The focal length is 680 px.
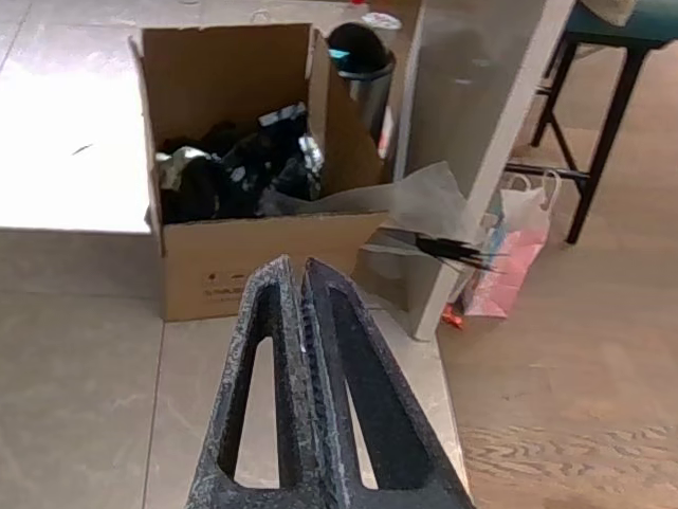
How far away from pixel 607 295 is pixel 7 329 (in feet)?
4.454

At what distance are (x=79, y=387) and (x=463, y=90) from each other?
91.9 cm

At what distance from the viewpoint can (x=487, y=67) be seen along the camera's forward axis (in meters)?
1.175

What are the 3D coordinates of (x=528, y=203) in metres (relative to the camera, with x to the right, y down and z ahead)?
(0.362, -0.098, 1.412)

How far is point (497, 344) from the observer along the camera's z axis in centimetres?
153.9

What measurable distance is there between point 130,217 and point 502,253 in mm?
859

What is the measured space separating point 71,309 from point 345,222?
632 mm

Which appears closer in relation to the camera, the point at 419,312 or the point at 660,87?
the point at 419,312

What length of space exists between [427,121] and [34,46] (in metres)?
1.319

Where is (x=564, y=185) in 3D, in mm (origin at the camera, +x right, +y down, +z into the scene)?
(592, -182, 1953)

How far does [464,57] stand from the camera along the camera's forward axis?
1282 mm

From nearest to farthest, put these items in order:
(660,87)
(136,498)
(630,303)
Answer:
(136,498), (630,303), (660,87)

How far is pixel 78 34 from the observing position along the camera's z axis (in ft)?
7.019

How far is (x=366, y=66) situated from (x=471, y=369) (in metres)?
0.732

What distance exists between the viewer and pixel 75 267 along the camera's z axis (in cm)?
149.4

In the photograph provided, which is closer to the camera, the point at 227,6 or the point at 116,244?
the point at 116,244

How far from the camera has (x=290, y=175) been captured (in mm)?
1631

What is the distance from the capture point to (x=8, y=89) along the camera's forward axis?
1.897 metres

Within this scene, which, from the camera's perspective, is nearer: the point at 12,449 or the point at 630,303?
the point at 12,449

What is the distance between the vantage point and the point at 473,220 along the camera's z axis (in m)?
1.188

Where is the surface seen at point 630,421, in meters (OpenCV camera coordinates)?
(0.584, 0.341, 1.458)

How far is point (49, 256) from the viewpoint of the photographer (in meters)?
1.501

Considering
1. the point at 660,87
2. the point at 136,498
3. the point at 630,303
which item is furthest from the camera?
the point at 660,87
